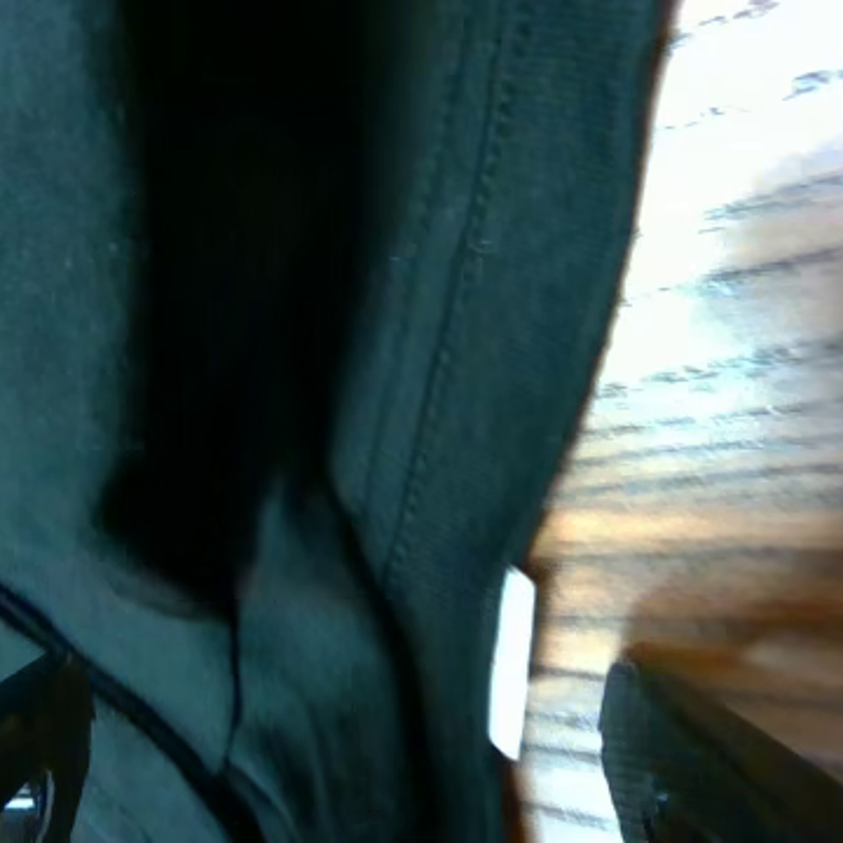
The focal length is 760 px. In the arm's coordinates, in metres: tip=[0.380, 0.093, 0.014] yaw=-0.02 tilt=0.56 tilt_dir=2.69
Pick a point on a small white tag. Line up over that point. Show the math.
Small white tag: pixel (516, 617)
Going straight down, the gripper lands at: (392, 650)
Gap right in the picture ≈ 0.015 m
Gap up in the picture ≈ 0.005 m
Picture right, in the arm's axes = (cos(yaw), sin(yaw)) = (cos(-0.02), sin(-0.02)) = (1.000, -0.020)
Picture up, in the arm's axes = (-sin(yaw), cos(yaw)) = (0.020, 1.000)
Move = gap right * picture right + gap up * picture up = 0.015 * (1.000, -0.020) + 0.005 * (0.020, 1.000) = (0.015, 0.005) m
New position = tip + move = (0.380, 0.093) + (0.015, 0.005) = (0.395, 0.098) m
Length of the move = sqrt(0.015^2 + 0.005^2) = 0.016 m
Lined up already (within 0.02 m)? 0.016 < 0.02, so yes
